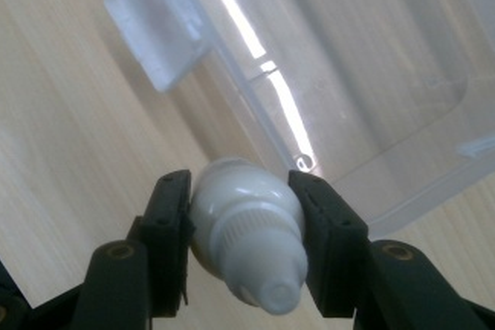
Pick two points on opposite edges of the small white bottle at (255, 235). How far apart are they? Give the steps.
Physical span ~ 2.7 cm
Edge pixels: (193, 240), (301, 232)
Span in pixels = sqrt((301 - 193)**2 + (240 - 232)**2) = 108 px
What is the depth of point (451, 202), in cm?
27.1
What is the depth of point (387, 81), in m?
0.261
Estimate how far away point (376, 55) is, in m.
0.259
